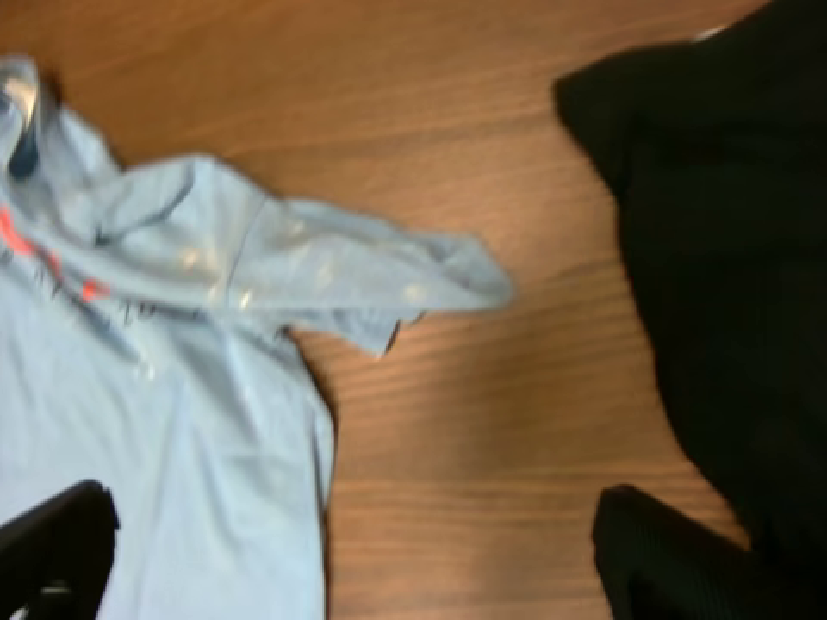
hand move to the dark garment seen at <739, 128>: Right by 19 cm, up by 4 cm and forward by 22 cm
